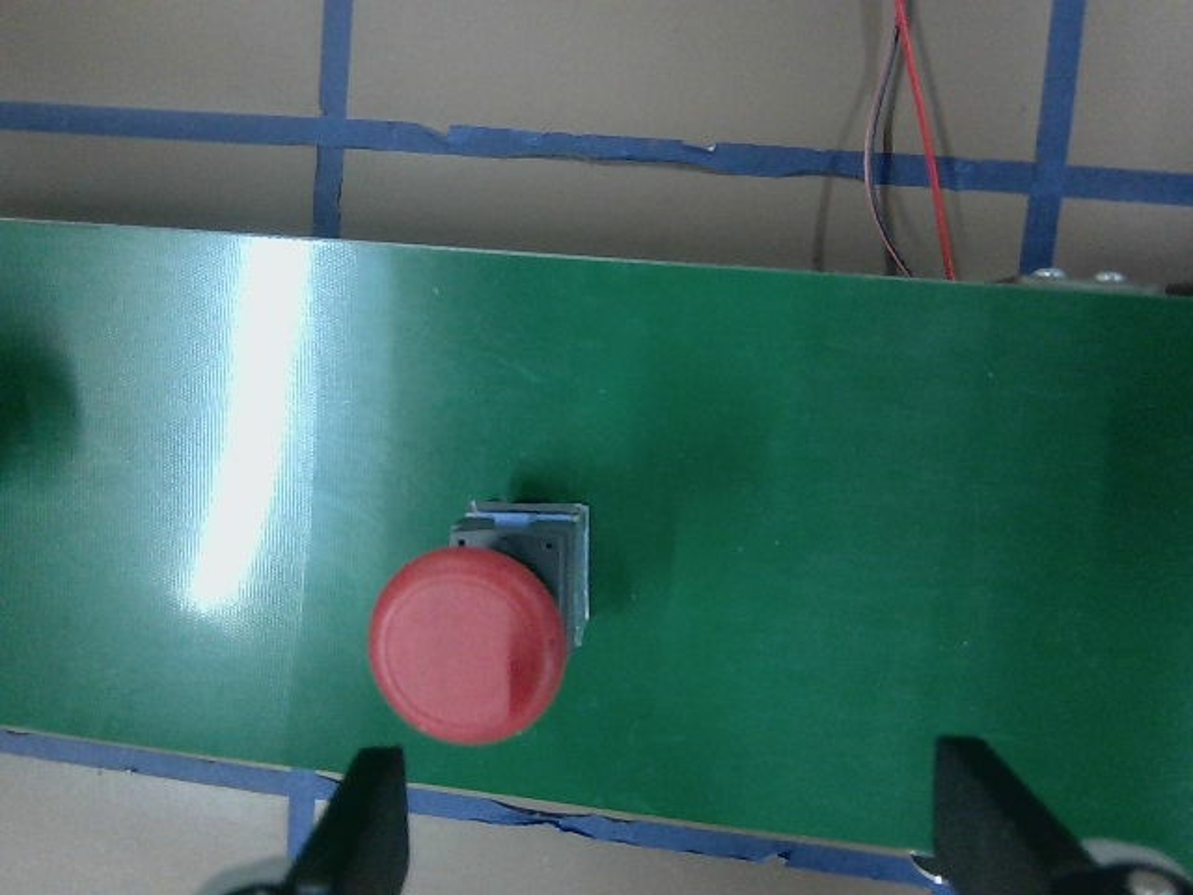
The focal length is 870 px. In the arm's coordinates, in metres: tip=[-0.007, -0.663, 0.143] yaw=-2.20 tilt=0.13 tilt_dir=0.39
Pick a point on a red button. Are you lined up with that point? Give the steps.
Red button: at (466, 644)
Going straight down, the gripper lands at: (674, 651)
Gap right in the picture: about -0.037 m
Gap up in the picture: about 0.020 m
Picture right, in the arm's axes = (cos(yaw), sin(yaw)) = (cos(-2.20), sin(-2.20)) = (-0.589, -0.808)
Picture up, in the arm's axes = (-sin(yaw), cos(yaw)) = (0.808, -0.589)
Move = gap right * picture right + gap up * picture up = -0.037 * (-0.589, -0.808) + 0.020 * (0.808, -0.589) = (0.038, 0.018) m
Target = tip + move = (-0.007, -0.663) + (0.038, 0.018) = (0.031, -0.645) m
Length of the move = sqrt(0.038^2 + 0.018^2) = 0.042 m
Lined up (within 0.02 m)? 0.042 >= 0.02, so no
